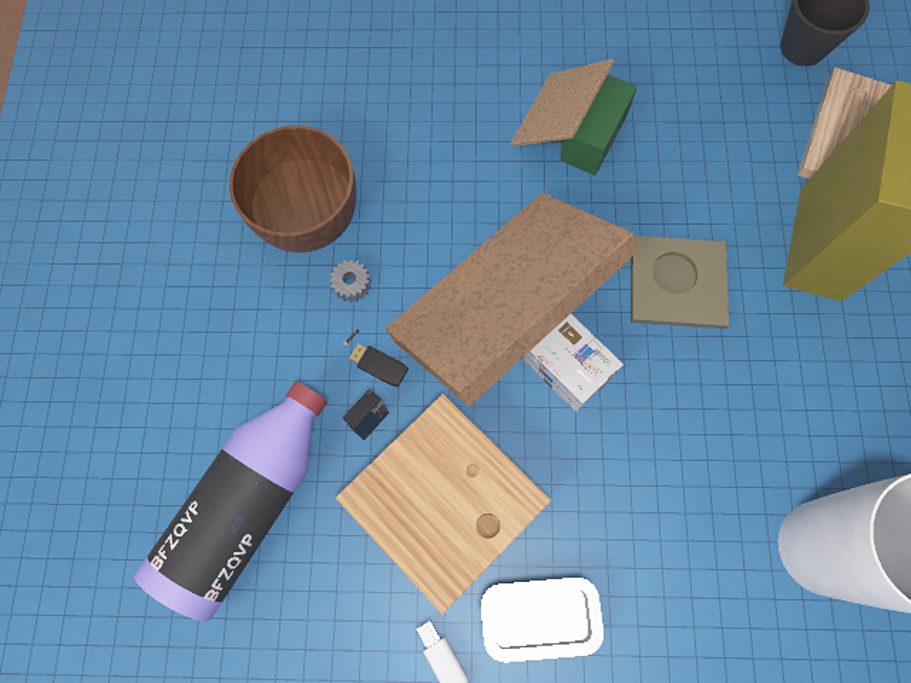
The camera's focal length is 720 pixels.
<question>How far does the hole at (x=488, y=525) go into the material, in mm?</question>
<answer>About 15 mm</answer>
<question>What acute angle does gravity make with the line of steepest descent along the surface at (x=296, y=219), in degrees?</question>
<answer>About 90 degrees</answer>
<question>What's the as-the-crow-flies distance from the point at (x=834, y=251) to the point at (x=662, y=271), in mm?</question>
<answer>About 130 mm</answer>
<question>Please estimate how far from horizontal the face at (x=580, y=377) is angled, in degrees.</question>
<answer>About 0 degrees</answer>
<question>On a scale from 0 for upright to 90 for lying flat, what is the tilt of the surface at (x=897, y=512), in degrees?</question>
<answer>About 3 degrees</answer>
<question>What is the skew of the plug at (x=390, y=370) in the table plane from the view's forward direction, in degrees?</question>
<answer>About 57 degrees</answer>
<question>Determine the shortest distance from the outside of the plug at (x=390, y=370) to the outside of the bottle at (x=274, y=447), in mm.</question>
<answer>About 41 mm</answer>
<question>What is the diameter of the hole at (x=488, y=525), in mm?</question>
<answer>About 17 mm</answer>
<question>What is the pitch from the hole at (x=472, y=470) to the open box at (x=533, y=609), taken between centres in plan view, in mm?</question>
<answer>About 113 mm</answer>
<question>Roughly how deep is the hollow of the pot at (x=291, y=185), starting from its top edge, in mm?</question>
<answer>About 42 mm</answer>
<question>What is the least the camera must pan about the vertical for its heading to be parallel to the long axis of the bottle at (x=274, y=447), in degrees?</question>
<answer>About 35 degrees</answer>
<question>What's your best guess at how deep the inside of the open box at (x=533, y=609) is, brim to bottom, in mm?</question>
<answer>About 18 mm</answer>
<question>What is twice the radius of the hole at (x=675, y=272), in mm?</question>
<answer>About 38 mm</answer>
